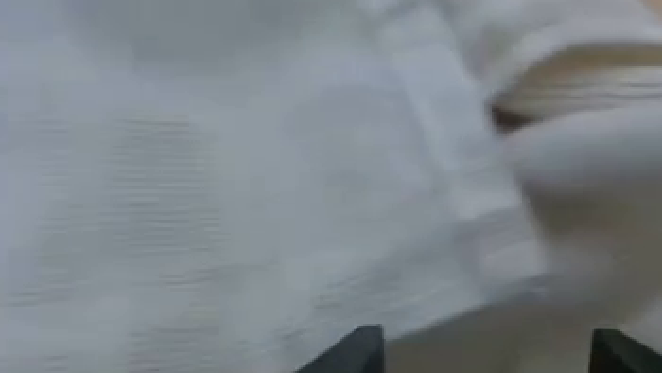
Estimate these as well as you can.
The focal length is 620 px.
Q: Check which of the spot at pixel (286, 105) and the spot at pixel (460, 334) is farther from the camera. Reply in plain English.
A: My answer is the spot at pixel (286, 105).
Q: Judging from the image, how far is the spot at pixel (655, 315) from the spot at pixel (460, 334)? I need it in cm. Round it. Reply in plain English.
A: They're about 4cm apart.
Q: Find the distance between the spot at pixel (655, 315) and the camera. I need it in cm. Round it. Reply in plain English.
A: About 10cm.
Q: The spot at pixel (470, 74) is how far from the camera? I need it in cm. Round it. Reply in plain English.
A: It's roughly 13cm from the lens.
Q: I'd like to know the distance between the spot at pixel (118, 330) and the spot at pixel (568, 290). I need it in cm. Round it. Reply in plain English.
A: Estimated: 8cm.
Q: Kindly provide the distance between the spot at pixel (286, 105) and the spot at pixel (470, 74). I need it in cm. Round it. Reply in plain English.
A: About 4cm, straight-line.
